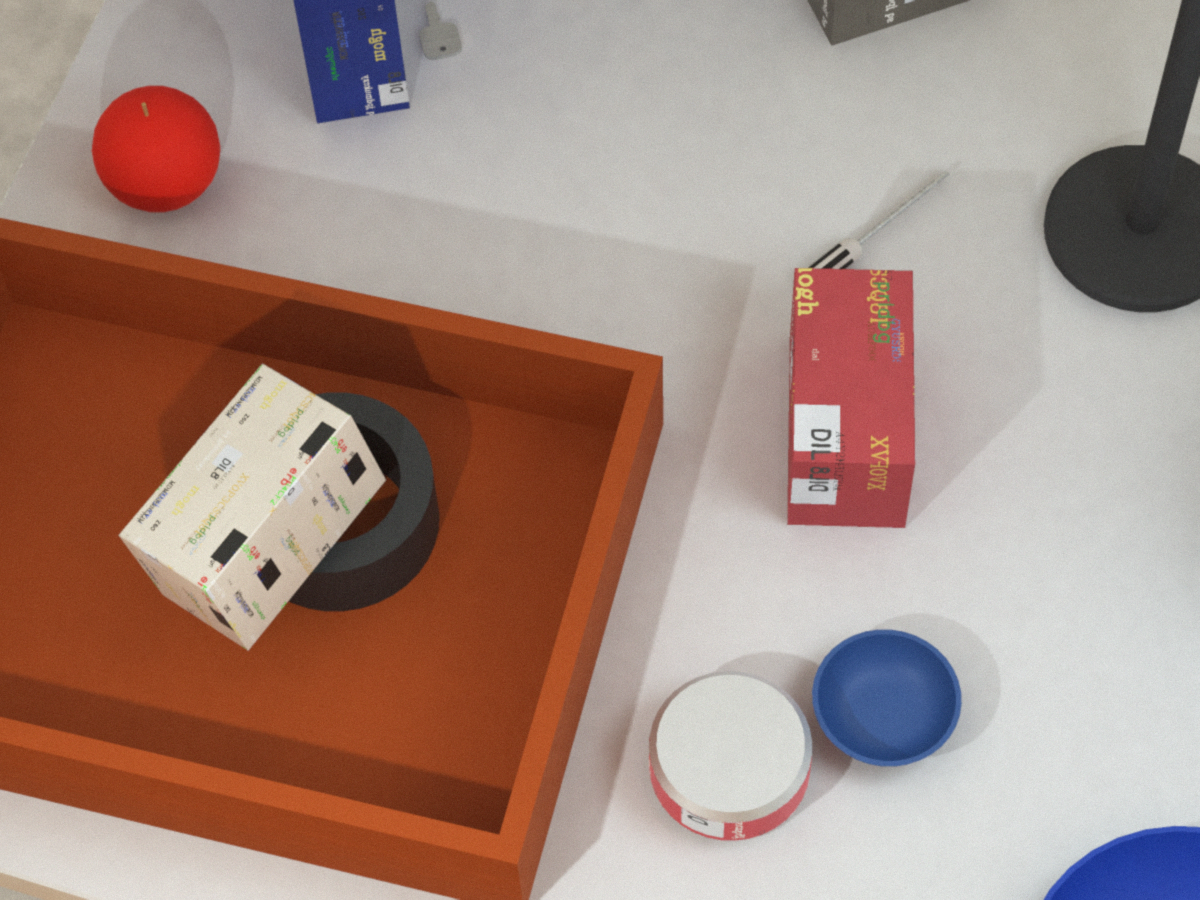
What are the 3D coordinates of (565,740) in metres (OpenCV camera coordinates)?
(-0.018, 0.152, 1.451)

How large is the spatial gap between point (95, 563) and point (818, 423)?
40.7cm

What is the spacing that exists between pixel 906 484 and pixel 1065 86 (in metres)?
0.33

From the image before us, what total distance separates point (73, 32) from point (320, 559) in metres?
1.24

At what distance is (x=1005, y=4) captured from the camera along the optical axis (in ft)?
5.62

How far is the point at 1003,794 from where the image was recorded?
146.4 centimetres

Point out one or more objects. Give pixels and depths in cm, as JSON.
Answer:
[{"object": "screwdriver", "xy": [853, 246], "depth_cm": 161.5}, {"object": "box", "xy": [254, 506], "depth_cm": 141.3}]

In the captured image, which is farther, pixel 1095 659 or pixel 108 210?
pixel 108 210

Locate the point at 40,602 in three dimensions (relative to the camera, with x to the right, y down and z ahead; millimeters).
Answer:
(-307, 84, 1528)

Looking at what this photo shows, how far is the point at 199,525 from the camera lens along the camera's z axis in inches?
55.65

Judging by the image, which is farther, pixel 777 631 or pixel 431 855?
pixel 777 631

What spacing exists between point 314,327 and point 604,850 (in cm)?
33.7

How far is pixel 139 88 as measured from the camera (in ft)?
5.33

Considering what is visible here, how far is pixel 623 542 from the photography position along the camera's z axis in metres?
1.51

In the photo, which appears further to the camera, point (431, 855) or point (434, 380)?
point (434, 380)

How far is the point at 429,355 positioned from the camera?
1.55 metres

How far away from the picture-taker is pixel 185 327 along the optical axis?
1595 mm

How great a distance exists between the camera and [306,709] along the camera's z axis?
1.49 meters
